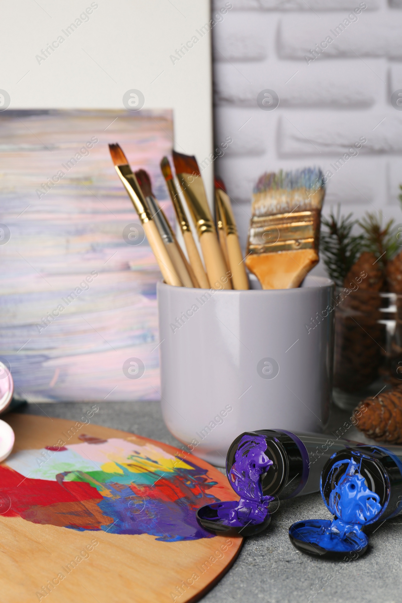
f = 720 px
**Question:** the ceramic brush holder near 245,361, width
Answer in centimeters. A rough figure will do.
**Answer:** 9 centimeters.

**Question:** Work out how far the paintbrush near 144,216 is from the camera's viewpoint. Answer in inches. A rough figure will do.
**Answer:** 15 inches.

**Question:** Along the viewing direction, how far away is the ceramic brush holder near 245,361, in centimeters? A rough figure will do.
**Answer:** 36 centimeters.

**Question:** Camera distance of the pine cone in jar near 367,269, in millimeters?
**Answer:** 442 millimeters.

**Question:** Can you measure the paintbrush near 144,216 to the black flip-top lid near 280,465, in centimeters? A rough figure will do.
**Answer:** 15 centimeters.

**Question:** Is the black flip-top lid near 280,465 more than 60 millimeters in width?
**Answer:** No.

